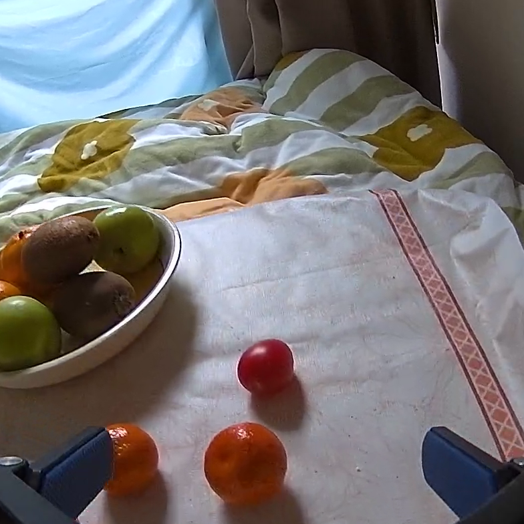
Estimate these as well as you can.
need width of the tomato at (x=265, y=365)
=> 3.3 cm
Depth comparison between the striped quilt at (x=190, y=156) and the tomato at (x=265, y=365): which is farther?
=> the striped quilt
Now find how far the striped quilt at (x=190, y=156) is from the cream bowl at (x=150, y=304).
=> 66.3 cm
